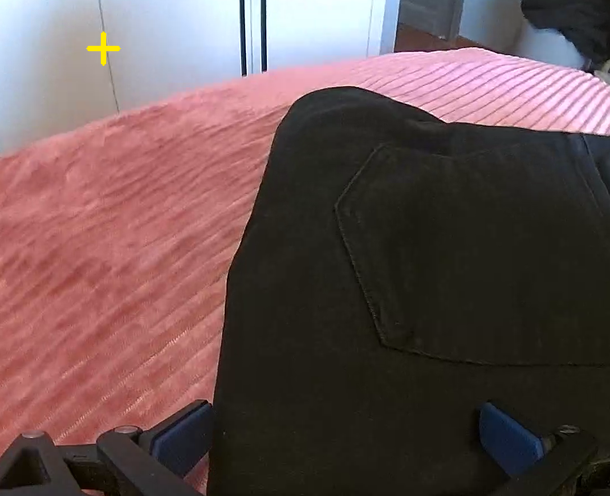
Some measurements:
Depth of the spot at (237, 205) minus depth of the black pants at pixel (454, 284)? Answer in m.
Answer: 0.096 meters farther.
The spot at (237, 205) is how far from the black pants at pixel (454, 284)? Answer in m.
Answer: My estimate is 0.147 meters.
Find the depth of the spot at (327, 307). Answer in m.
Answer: It's roughly 0.166 meters from the lens.
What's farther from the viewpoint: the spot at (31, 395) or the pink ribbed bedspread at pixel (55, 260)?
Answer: My answer is the pink ribbed bedspread at pixel (55, 260).
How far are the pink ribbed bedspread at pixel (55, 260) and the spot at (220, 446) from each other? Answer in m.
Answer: Somewhere around 0.180 meters.
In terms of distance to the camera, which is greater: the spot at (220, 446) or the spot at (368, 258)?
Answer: That's the spot at (368, 258).
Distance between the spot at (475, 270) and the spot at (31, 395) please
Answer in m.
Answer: That's roughly 0.219 meters.
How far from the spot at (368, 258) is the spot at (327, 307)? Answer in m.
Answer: roughly 0.028 meters
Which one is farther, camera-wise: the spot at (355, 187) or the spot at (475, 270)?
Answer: The more distant is the spot at (355, 187).
